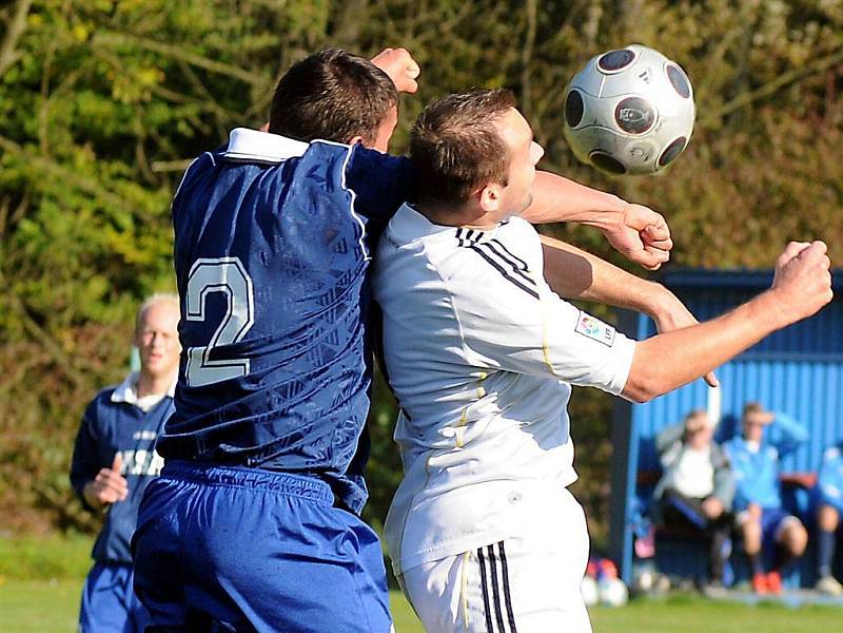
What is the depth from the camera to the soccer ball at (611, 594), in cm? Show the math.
Edge pixels: (597, 592), (628, 592)
Actual size across the line of sight ≈ 22.5 cm
Size in the image = 628 − 597 = 31 px
Focal length ≈ 3150 px
Depth = focal length × actual size ÷ size in the image = 3150 × 22.5 ÷ 31 = 2286.3 cm
